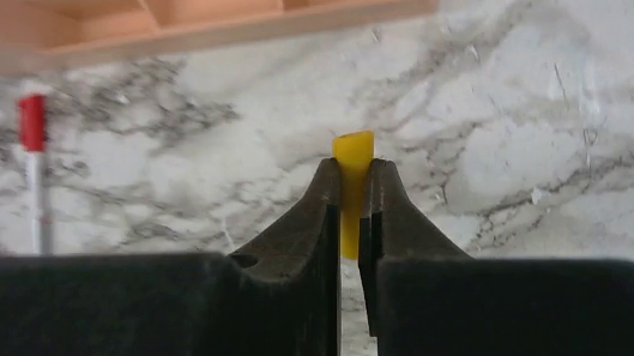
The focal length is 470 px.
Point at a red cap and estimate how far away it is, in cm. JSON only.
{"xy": [31, 106], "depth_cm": 32.8}
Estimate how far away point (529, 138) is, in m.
0.268
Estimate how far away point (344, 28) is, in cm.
29.4
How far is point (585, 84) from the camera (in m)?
0.263
